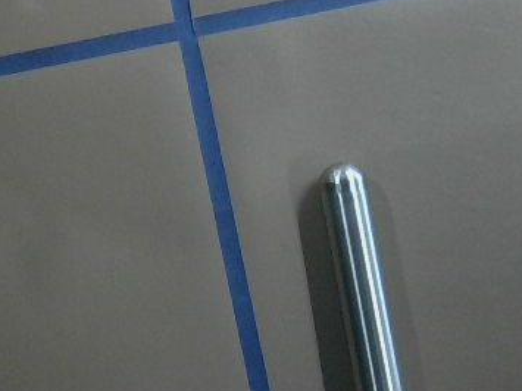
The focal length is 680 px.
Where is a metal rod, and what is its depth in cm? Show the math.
Pixel: (344, 184)
Edges: (350, 322), (388, 315)
Apparent size = sqrt((388 - 350)^2 + (322 - 315)^2) = 39 px
Physical size ≈ 1.9 cm
Distance from the camera = focal length * physical size / apparent size = 680 * 1.9 / 39 = 33.1 cm
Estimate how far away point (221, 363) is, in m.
0.347
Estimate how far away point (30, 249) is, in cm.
34.3
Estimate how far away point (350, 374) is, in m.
0.349
